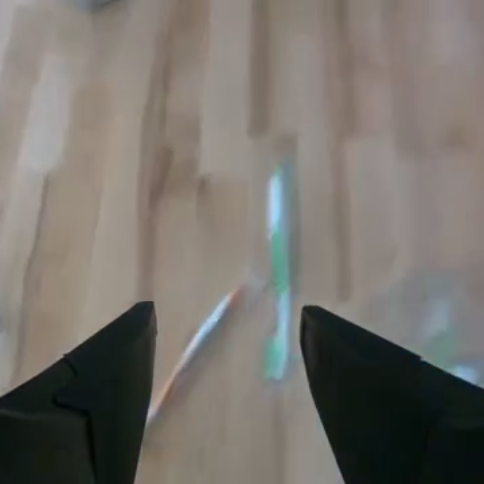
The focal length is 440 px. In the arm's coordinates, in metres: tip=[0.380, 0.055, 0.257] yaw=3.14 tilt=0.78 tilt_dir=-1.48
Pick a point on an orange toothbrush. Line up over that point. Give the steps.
Orange toothbrush: pixel (192, 346)
Going straight down, the gripper lands at: (233, 404)
Gap right in the image ≈ -0.030 m
Gap up in the image ≈ 0.044 m
Image right, in the arm's axes = (cos(yaw), sin(yaw)) = (cos(3.14), sin(3.14)) = (-1.000, 0.002)
Image up, in the arm's axes = (-sin(yaw), cos(yaw)) = (-0.002, -1.000)
Move = gap right · image right + gap up · image up = -0.030 · (-1.000, 0.002) + 0.044 · (-0.002, -1.000) = (0.030, -0.044) m
New position = tip + move = (0.380, 0.055) + (0.030, -0.044) = (0.410, 0.011) m
Distance to move = √(0.030² + (-0.044)²) = 0.053 m
Lined up already (within 0.02 m)? 0.053 ≥ 0.02, so no
